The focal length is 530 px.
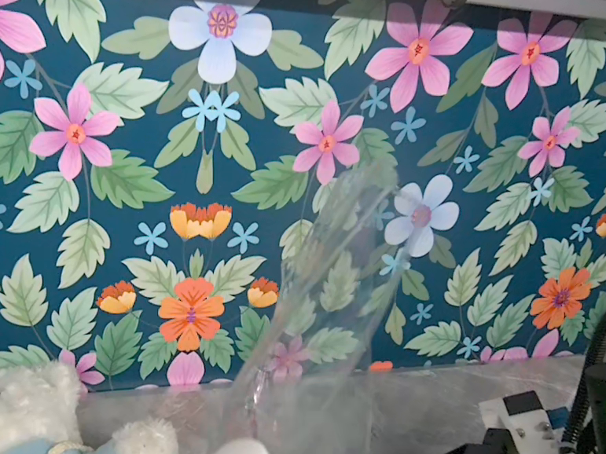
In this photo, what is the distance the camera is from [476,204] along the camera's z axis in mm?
641

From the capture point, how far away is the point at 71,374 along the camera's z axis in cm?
39.7

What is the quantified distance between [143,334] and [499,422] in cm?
33.5

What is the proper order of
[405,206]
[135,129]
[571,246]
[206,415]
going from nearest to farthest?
[135,129] < [206,415] < [405,206] < [571,246]

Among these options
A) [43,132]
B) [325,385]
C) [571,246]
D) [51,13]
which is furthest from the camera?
[571,246]

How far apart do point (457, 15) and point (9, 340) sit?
1.688ft

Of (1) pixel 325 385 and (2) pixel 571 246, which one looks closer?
(1) pixel 325 385

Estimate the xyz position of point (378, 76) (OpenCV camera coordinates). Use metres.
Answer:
(0.064, -0.130, 0.526)

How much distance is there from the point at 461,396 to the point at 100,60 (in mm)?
526

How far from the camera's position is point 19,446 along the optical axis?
12.56 inches

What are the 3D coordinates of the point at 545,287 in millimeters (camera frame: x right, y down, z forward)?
(302, 77, 741)

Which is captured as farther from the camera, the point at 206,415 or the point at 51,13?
the point at 206,415

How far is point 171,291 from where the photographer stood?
1.724ft

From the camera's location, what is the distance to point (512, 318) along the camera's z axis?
0.74m

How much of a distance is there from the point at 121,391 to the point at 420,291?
0.36 m

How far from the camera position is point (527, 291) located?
73.1 cm

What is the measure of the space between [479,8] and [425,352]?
37.8cm

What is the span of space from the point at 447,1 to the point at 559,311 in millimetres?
467

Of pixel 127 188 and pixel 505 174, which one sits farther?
pixel 505 174

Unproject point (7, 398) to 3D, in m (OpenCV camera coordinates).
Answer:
(-0.214, 0.117, 0.343)

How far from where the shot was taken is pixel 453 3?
45.9 centimetres

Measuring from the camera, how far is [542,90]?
607mm

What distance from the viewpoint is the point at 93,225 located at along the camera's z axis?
46.7 cm
